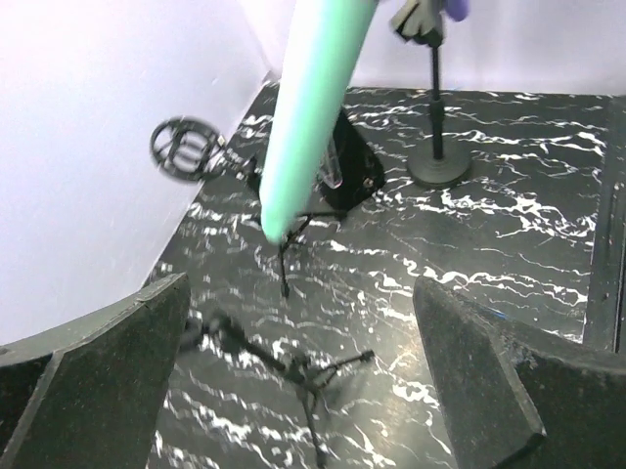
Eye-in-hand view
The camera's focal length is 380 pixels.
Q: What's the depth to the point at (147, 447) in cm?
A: 11.1 cm
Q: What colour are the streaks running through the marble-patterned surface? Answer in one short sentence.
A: The streaks are white.
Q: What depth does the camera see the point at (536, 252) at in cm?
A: 54.7 cm
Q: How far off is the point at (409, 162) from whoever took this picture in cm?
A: 67.8 cm
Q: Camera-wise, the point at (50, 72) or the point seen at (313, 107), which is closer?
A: the point seen at (313, 107)
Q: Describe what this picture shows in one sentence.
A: A gripper's two dark jaws reach over a black marble-patterned surface with small black stands on it, while a blurry pale green tapered object hangs close to the camera.
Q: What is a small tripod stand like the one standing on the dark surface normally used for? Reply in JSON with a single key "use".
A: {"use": "holding a device such as a microphone, phone or camera steady"}
